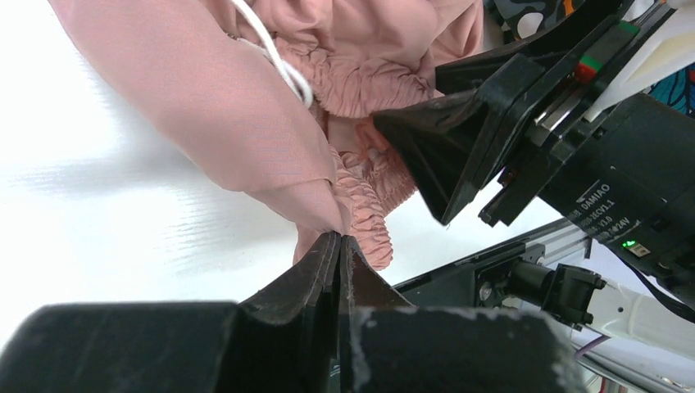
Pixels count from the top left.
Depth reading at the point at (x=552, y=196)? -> Approx. 0.149 meters.
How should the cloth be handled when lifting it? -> Grip it gently and avoid snagging it.
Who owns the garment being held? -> The photo can't show who owns it.
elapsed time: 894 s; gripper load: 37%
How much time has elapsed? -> 894 s
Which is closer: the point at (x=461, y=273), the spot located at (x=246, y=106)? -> The spot located at (x=246, y=106).
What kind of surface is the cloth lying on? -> It is on a smooth, white surface.
